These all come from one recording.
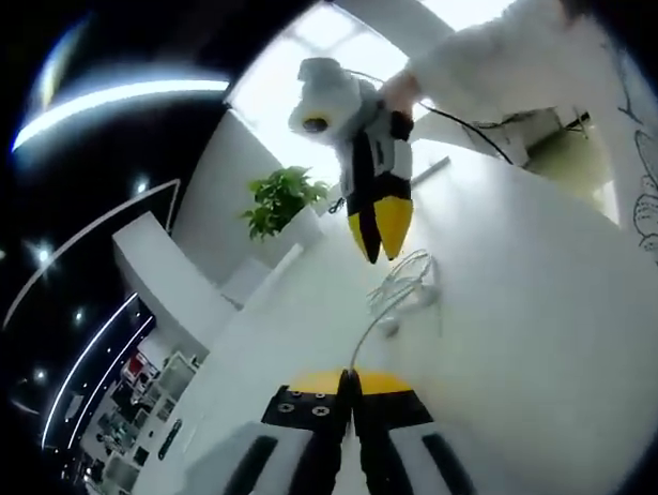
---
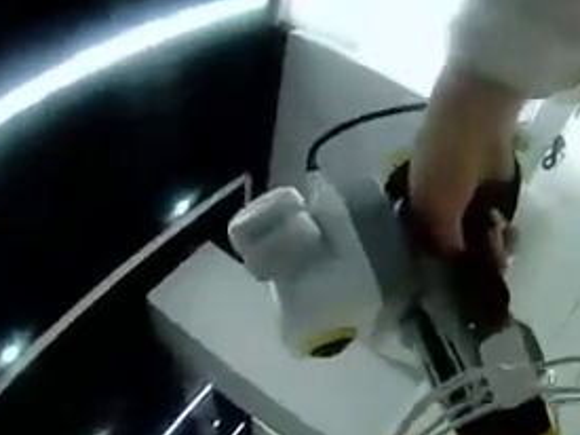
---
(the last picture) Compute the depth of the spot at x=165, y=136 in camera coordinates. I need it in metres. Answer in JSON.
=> {"estimate_m": 2.64}
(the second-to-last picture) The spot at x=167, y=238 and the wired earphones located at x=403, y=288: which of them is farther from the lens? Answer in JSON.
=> {"estimate": "spot at x=167, y=238"}
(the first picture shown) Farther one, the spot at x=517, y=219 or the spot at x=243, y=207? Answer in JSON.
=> {"estimate": "spot at x=243, y=207"}
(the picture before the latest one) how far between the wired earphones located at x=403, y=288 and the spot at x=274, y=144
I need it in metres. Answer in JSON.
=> {"estimate_m": 2.46}
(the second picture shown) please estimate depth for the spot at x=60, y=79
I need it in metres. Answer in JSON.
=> {"estimate_m": 1.64}
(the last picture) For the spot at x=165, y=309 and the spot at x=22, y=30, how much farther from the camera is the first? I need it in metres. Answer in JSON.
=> {"estimate_m": 1.37}
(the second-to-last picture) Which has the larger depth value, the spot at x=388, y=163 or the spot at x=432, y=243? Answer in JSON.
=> {"estimate": "spot at x=432, y=243"}
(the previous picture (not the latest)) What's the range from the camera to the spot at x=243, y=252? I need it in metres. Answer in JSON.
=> {"estimate_m": 2.98}
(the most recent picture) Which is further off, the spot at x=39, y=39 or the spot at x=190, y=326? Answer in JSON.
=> {"estimate": "spot at x=190, y=326"}
